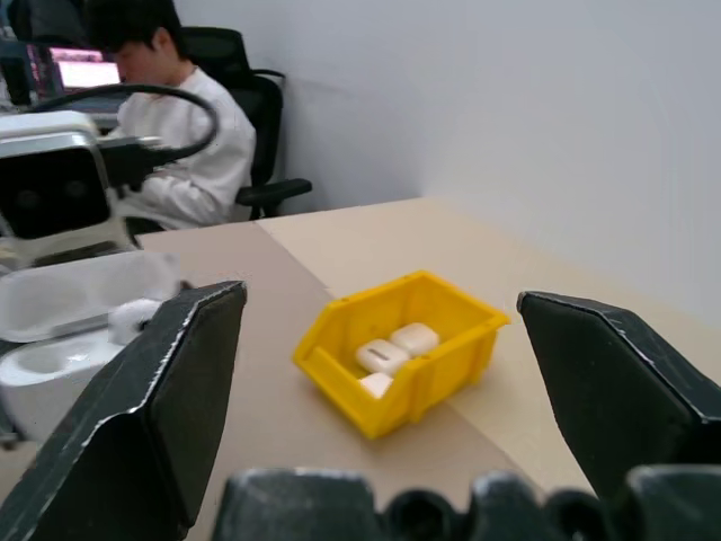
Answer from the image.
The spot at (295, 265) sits 659 mm from the camera.
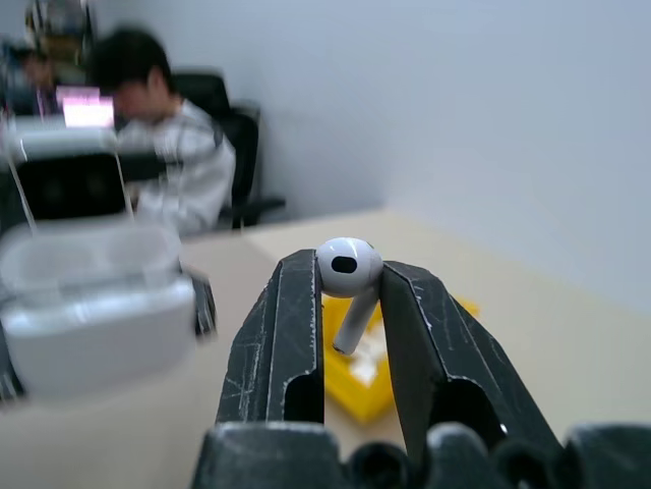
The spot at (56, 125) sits 174 mm from the camera.
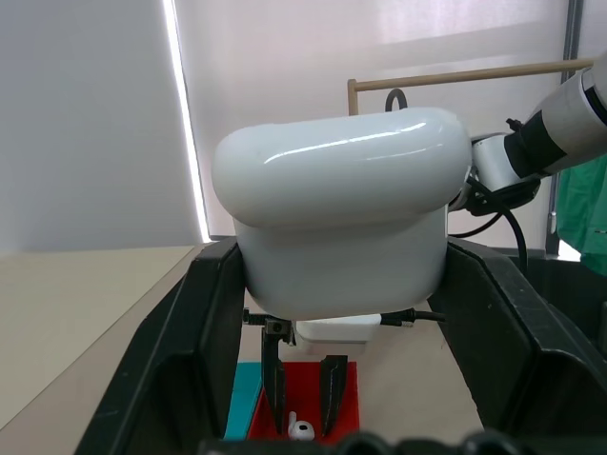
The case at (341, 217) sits 76 mm from the camera.
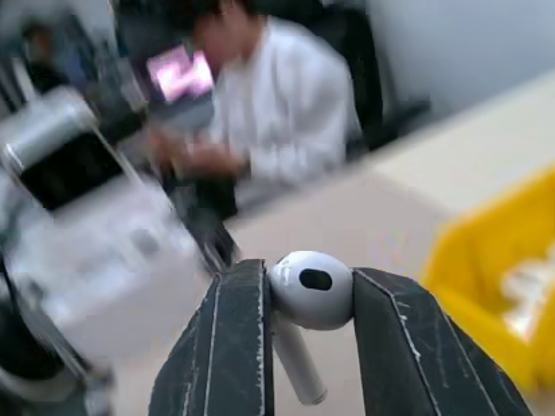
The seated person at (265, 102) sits 1199 mm from the camera.
